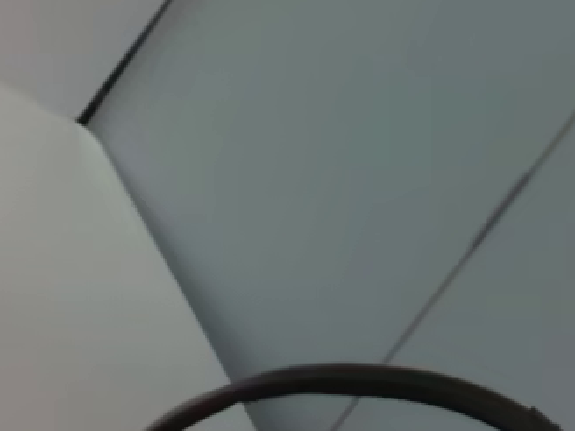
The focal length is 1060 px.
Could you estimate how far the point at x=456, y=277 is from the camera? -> 0.526 m.
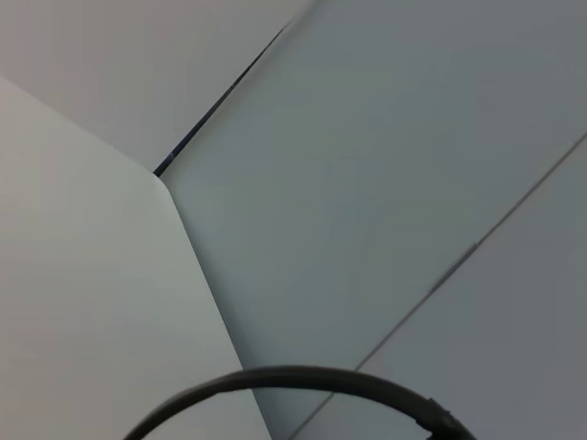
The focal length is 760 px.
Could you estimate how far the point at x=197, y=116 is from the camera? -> 0.812 m.
